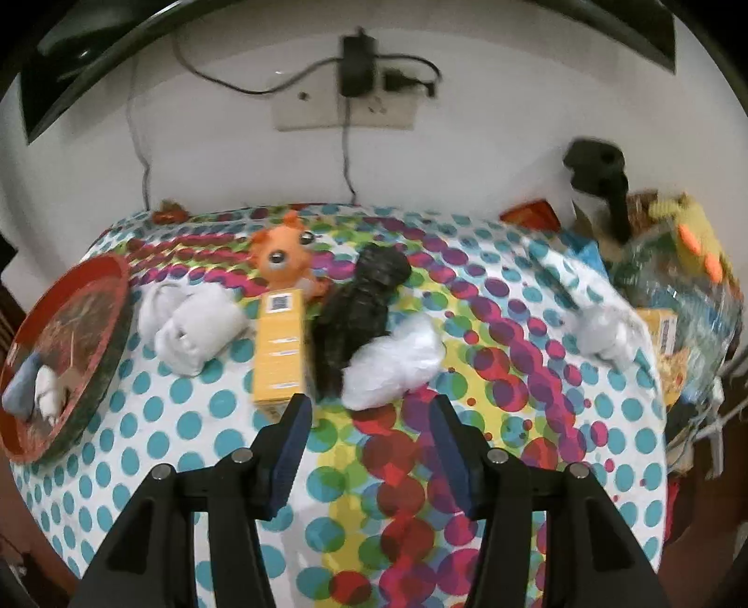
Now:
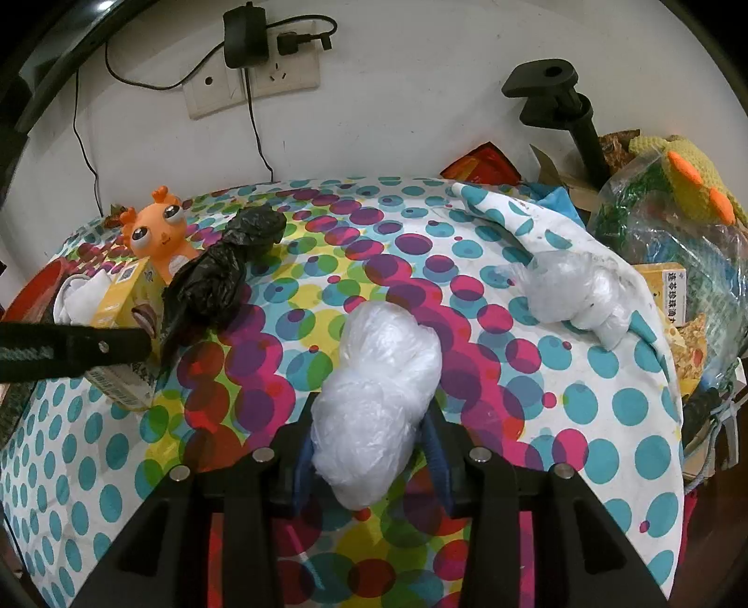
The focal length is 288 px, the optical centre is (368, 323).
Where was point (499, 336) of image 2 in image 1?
[558, 361]
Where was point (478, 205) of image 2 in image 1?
[540, 259]
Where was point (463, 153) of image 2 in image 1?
[520, 202]
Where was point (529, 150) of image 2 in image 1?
[570, 205]
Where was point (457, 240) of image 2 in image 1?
[524, 285]
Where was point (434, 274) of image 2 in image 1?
[515, 315]
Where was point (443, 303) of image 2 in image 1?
[525, 338]
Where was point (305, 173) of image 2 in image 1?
[384, 200]
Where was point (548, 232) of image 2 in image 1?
[588, 288]
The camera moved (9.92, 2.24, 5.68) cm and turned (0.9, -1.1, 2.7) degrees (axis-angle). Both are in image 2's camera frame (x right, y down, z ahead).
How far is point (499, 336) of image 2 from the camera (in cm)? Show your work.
Match in image 1: (558, 361)
Lens distortion: too large to triangulate
Depth by eye ≈ 15.2 cm
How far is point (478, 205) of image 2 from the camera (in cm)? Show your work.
Match in image 1: (540, 259)
Lens distortion: too large to triangulate
Depth by eye ≈ 20.7 cm
